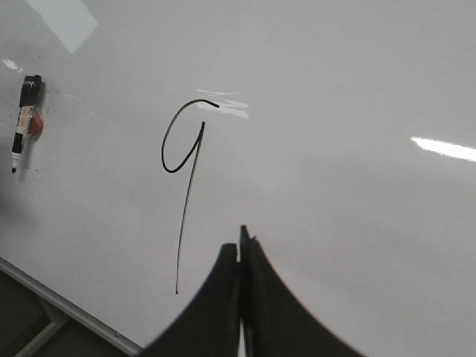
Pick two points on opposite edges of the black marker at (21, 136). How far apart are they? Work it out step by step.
Physical size ≈ 14.9 cm
Opposite edges: (15, 171), (33, 76)
Size in pixels = sqrt((33 - 15)^2 + (171 - 76)^2) = 97 px
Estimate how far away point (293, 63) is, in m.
0.358
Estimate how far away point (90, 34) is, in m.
0.485
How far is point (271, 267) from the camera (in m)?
0.093
